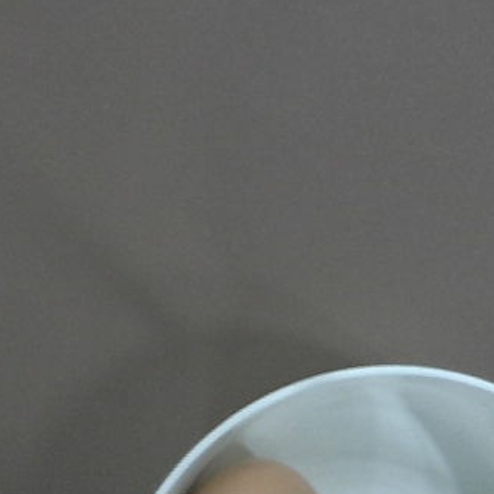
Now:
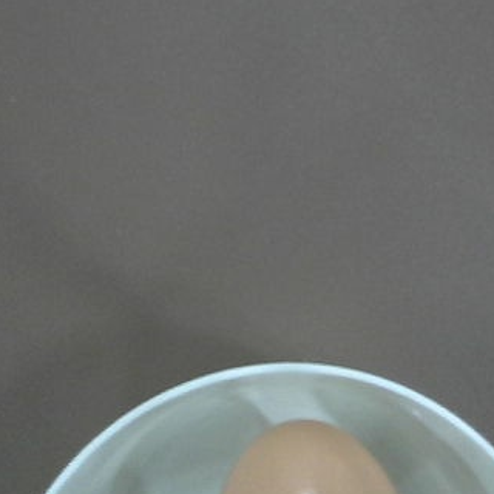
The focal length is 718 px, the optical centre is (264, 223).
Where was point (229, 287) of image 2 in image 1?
[312, 291]
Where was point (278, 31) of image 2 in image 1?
[361, 41]
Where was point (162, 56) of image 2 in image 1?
[249, 65]
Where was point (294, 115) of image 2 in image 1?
[376, 123]
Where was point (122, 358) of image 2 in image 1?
[208, 360]
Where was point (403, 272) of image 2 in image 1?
[483, 278]
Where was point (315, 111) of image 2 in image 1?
[397, 120]
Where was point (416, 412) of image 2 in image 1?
out of view
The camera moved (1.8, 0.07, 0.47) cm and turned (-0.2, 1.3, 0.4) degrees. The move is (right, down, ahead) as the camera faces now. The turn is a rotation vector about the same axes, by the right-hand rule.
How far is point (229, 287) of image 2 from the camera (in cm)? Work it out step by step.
Match in image 1: (312, 291)
Lens distortion: small
With the camera's turn undone = (312, 291) rotated by (0.2, -1.3, -0.4) degrees = (296, 288)
Disparity in x = 296 - 229 = 67 px
Pixels from centre = 296 - 264 = 32 px
Depth = (focal length · move right - pixels from centre · move ahead) / disparity = (718 · 1.8 - 32 · 0.47) / 67 = (1292.4 - 15.04) / 67 = 1277.36 / 67 = 19.1 cm
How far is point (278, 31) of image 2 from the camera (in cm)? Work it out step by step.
Match in image 1: (361, 41)
Lens distortion: small
With the camera's turn undone = (361, 41) rotated by (0.2, -1.3, -0.4) degrees = (343, 38)
Disparity in x = 343 - 278 = 65 px
Pixels from centre = 343 - 264 = 79 px
Depth = (focal length · move right - pixels from centre · move ahead) / disparity = (718 · 1.8 - 79 · 0.47) / 65 = (1292.4 - 37.13) / 65 = 1255.27 / 65 = 19.3 cm
